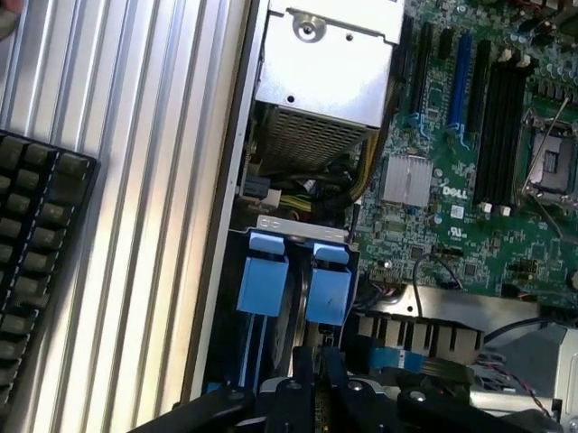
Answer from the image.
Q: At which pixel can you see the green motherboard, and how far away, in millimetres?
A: 452,179, 335 mm
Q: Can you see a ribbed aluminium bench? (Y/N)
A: Y
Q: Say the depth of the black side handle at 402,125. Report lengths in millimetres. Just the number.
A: No black side handle in view
